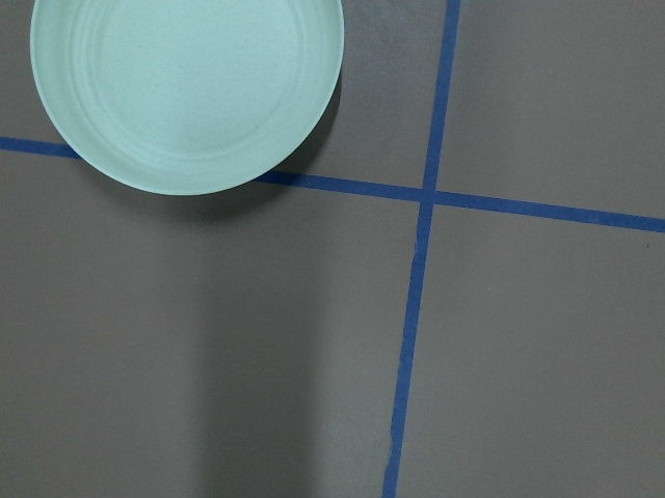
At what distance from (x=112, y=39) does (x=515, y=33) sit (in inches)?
12.06

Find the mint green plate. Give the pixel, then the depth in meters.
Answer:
(188, 87), 0.366 meters

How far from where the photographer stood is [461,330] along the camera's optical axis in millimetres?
359

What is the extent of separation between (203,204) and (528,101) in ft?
0.846

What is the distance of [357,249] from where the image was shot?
0.364 m

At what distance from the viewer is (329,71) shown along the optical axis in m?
0.341

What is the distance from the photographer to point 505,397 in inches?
14.06

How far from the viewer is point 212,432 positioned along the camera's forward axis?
1.212 feet

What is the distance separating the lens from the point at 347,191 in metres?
0.364

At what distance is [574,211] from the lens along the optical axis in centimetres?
35.5

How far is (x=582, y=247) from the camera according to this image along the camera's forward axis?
354 mm

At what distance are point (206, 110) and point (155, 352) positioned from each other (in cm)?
19.1

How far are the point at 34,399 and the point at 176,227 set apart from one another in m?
0.178

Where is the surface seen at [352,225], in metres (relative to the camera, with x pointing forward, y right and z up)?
(0.364, 0.015, 0.016)

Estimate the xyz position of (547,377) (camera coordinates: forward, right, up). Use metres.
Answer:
(0.355, 0.159, -0.097)
